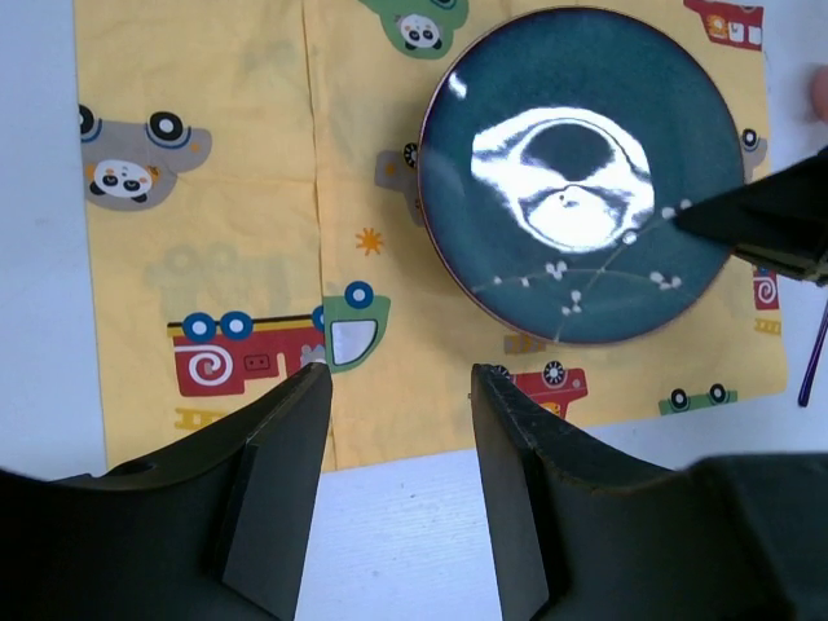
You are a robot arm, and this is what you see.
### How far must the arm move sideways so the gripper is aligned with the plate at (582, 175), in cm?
right by 11.6 centimeters

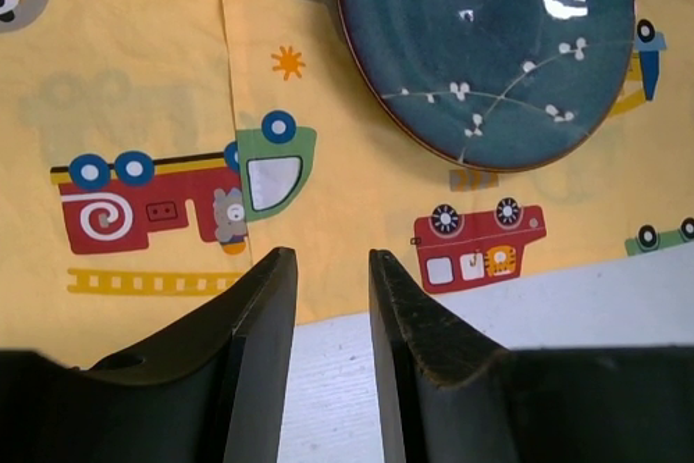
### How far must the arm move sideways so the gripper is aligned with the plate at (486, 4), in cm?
right by 9.3 centimeters

